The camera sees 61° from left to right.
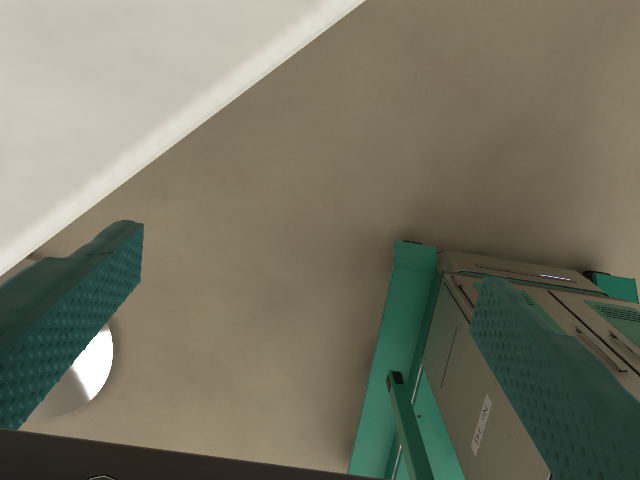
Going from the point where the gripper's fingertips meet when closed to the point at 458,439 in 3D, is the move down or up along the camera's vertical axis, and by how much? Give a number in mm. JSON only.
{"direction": "down", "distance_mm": 284}

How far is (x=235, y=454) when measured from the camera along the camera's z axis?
144.1cm

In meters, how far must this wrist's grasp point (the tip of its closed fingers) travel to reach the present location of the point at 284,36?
0.153

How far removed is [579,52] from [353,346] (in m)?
0.833

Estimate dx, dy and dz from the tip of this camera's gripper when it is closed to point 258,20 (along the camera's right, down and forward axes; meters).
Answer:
(-0.030, -0.133, 0.082)

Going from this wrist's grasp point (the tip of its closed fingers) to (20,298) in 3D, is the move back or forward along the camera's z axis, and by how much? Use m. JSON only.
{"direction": "back", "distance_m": 0.078}

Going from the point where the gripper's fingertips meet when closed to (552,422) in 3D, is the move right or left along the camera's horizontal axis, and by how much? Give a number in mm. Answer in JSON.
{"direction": "right", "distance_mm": 64}

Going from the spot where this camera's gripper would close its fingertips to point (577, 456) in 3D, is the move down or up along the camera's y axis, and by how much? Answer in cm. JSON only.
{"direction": "down", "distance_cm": 3.6}

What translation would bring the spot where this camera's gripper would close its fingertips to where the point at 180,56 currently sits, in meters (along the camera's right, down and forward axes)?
(-0.073, -0.115, 0.087)

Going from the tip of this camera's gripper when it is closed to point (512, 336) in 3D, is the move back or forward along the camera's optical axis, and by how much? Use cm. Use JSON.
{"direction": "back", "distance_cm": 3.5}

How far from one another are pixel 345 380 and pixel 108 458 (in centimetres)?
134.9

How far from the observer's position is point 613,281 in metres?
1.183

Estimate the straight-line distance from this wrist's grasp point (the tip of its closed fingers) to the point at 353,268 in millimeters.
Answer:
1081

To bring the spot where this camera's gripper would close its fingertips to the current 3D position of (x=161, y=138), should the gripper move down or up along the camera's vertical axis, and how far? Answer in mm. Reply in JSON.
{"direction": "up", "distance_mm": 73}

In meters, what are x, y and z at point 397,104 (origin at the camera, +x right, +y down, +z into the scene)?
(0.168, -0.293, 1.170)

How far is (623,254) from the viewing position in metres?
1.280

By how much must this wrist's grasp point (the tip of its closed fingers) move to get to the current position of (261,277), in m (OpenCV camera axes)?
(-0.136, 0.074, 1.081)

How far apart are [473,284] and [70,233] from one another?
2.961 feet

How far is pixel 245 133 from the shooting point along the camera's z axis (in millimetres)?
1186

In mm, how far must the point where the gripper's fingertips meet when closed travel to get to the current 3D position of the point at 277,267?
1079
